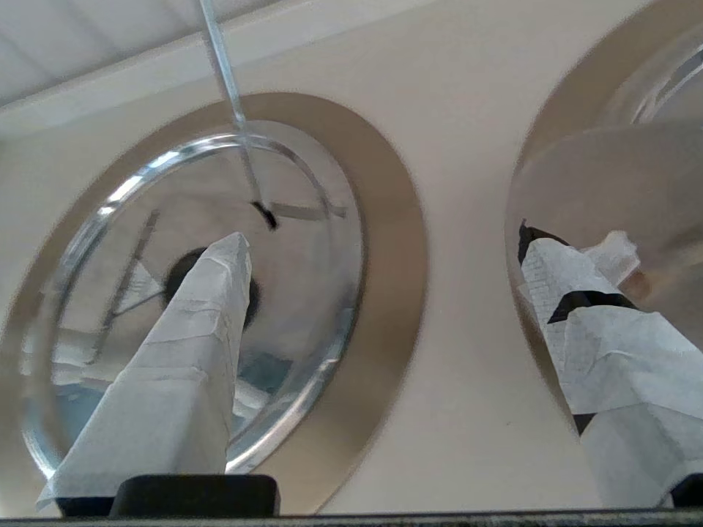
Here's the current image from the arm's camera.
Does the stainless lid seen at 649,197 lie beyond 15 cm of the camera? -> Yep.
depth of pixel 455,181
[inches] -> Around 10.0 in.
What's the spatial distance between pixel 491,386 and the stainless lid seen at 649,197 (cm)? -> ~10.8 cm
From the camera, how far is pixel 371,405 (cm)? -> The camera is 21.9 cm from pixel 371,405.
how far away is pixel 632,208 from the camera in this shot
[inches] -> Pixel 632,208 sits about 8.1 in away.
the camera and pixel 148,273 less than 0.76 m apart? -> Yep.
